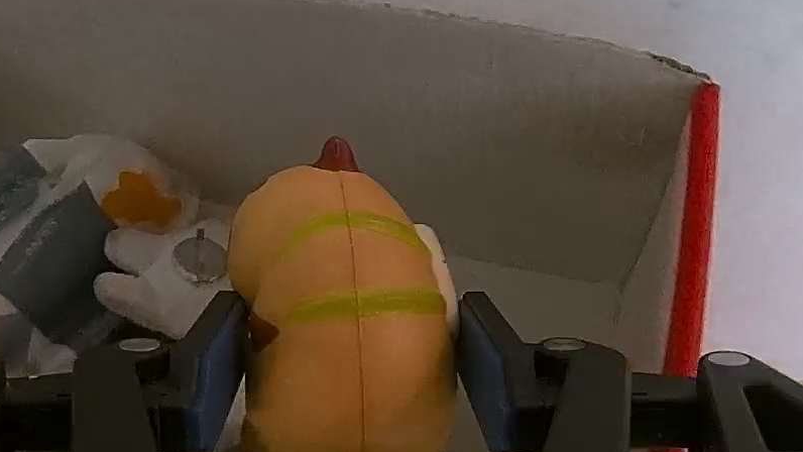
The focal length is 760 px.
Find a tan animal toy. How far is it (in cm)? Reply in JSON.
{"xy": [349, 378], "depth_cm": 11.7}
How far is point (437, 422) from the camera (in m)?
0.121
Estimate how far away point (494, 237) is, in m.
0.241
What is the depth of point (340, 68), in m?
0.207
